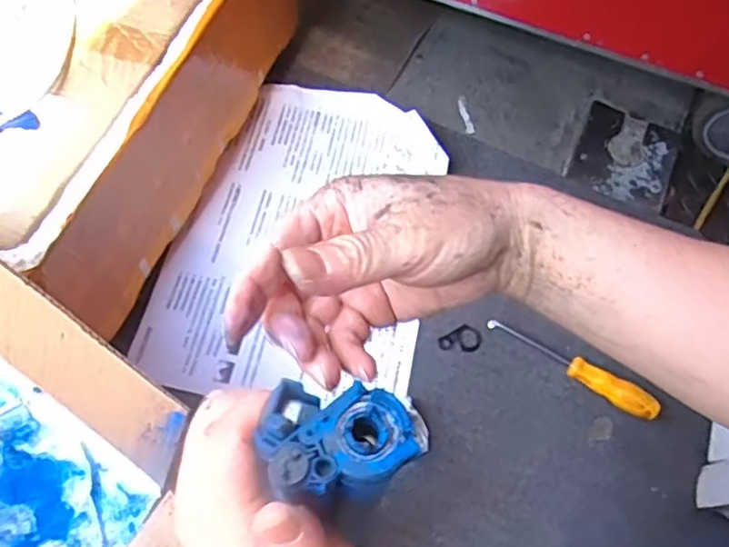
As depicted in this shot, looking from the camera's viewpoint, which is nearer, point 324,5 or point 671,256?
point 671,256

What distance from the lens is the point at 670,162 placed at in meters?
0.86

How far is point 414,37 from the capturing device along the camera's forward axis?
2.945ft

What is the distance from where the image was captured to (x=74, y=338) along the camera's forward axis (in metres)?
0.44

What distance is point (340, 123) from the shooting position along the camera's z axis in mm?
812

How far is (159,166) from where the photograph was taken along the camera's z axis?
629 millimetres

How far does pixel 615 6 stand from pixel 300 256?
1.10 m

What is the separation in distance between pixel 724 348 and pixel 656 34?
97.4cm

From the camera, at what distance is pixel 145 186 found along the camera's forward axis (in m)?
0.62

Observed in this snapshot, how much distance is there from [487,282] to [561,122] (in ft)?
2.11

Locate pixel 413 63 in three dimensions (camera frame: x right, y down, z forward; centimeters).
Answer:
(6.9, -29.7, 88.5)

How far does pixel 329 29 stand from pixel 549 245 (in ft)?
2.27

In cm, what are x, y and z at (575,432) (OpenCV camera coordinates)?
(22.9, 17.2, 68.1)

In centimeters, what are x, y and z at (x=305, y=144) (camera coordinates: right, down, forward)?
(-7.5, -16.5, 80.2)

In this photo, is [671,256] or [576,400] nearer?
[671,256]

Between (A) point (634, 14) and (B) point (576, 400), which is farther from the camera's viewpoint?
(A) point (634, 14)

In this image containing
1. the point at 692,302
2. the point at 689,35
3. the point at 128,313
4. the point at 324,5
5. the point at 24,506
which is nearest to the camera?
the point at 692,302

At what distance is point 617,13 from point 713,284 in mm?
993

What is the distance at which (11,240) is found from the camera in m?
0.53

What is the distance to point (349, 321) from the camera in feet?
0.99

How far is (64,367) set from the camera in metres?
0.47

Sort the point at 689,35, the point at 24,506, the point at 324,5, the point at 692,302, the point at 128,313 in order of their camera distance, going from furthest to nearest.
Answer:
the point at 689,35 → the point at 324,5 → the point at 128,313 → the point at 24,506 → the point at 692,302

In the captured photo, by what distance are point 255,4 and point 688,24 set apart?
720mm
